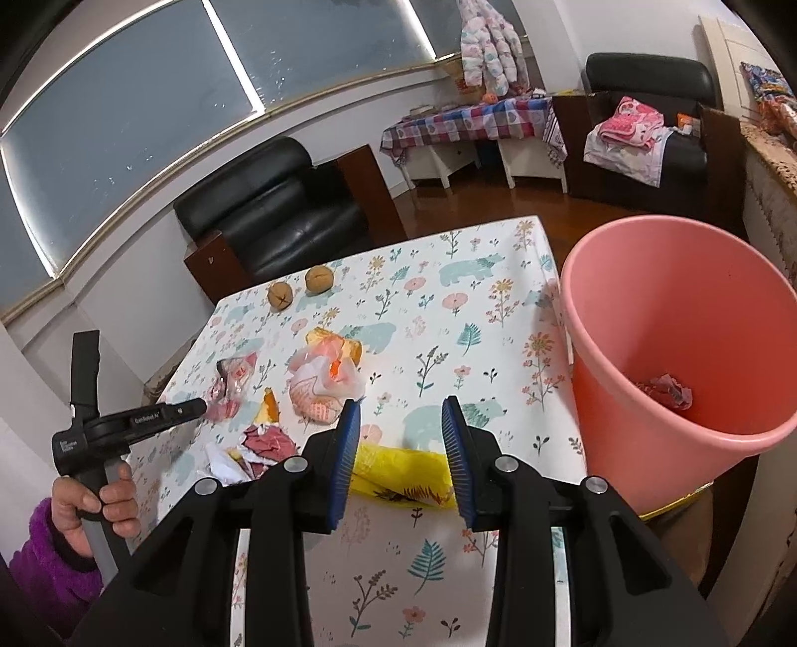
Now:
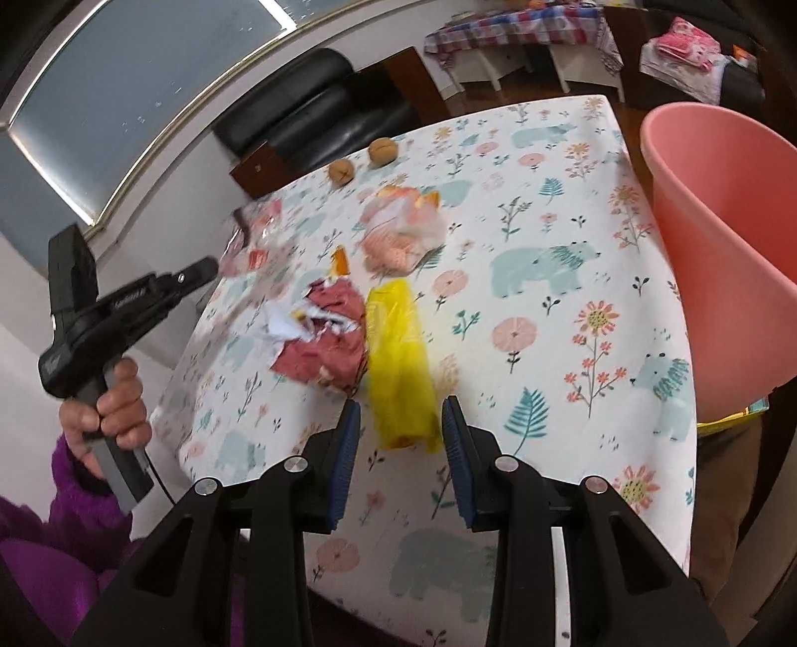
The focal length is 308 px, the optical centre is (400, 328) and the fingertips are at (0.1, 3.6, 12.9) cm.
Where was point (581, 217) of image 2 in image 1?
[493, 370]
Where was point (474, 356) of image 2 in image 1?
[383, 509]
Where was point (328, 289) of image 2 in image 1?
[261, 436]
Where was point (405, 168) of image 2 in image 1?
[338, 301]
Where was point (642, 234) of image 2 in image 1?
[549, 390]
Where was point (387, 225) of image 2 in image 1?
[309, 383]
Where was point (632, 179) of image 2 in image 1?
[549, 323]
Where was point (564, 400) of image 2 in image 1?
[460, 551]
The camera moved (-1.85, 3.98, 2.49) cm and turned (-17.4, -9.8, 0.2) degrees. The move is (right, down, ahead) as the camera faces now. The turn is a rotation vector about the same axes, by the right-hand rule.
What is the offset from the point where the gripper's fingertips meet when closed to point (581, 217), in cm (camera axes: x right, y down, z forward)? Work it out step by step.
Match in image 1: (493, 370)
Lens distortion: too large to triangulate
Estimated depth ≈ 16.1 cm
Right of the camera ≈ 11.5 cm
Down from the camera ≈ -7.0 cm
Offset = (right, down, depth) - fingertips = (11.5, -7.0, 16.1) - (0.1, 3.6, 12.9) = (11.4, -10.6, 3.2) cm
Would closing now pinch that exact spot? no
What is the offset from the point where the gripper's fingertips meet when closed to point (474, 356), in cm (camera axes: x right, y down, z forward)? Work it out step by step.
Match in image 1: (383, 509)
Lens distortion: too large to triangulate
Estimated depth ≈ 15.5 cm
Right of the camera = (x - centre x) × depth / focal length = (474 - 400) × 15.5 / 308 = 3.7 cm
Down from the camera = (y - centre y) × depth / focal length = (356 - 328) × 15.5 / 308 = 1.4 cm
Offset = (right, down, depth) - fingertips = (3.7, 1.4, 15.5) - (0.1, 3.6, 12.9) = (3.6, -2.2, 2.6) cm
Would closing now pinch that exact spot? no
